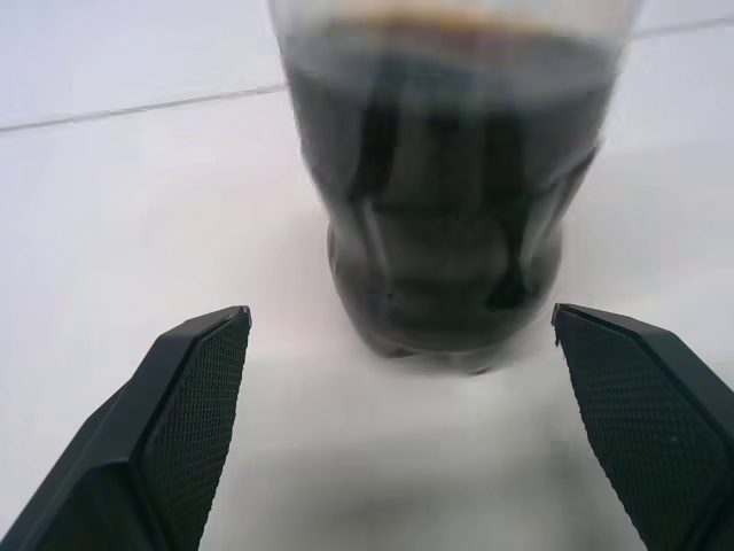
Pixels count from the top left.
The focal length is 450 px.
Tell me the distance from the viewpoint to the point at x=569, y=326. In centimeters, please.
Approximately 9.6 centimeters.
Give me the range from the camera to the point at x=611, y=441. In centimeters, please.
I'd say 7.8 centimeters.
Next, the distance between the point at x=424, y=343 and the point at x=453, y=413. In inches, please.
Roughly 0.9 inches in a straight line.
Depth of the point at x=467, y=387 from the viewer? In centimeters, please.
Looks like 12.5 centimeters.
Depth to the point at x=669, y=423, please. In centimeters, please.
Looks like 6.5 centimeters.
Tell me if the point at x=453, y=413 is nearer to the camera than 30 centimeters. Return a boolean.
true
